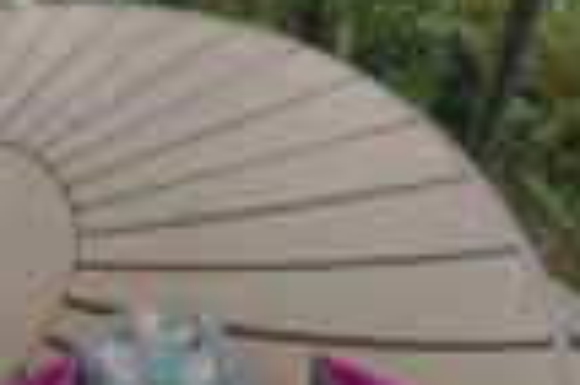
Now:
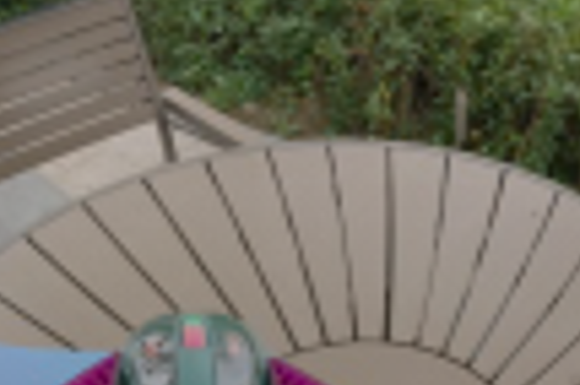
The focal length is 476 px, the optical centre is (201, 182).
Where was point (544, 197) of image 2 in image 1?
[276, 51]
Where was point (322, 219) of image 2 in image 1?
[16, 54]
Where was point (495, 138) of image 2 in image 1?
[377, 76]
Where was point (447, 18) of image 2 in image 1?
out of view
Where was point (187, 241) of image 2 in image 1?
out of view
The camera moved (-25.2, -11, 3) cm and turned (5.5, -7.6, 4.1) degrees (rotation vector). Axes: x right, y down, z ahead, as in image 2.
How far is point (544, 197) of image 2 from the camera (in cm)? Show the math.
In image 1: (276, 51)
Lens distortion: too large to triangulate
Depth ≈ 42.1 cm
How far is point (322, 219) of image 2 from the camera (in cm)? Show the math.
In image 1: (16, 54)
Lens distortion: too large to triangulate
Depth ≈ 44.8 cm
